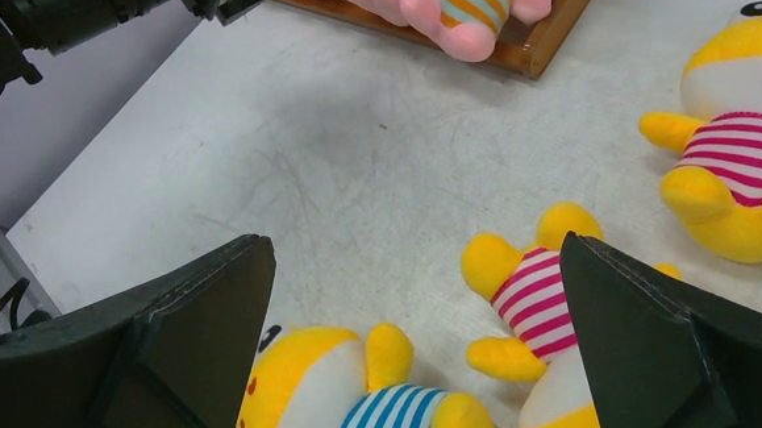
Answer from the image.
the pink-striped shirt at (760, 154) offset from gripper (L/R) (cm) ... right 21
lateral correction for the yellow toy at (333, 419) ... left
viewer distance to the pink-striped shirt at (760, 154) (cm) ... 31
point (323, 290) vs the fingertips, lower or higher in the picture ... lower
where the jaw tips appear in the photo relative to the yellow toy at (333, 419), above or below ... above
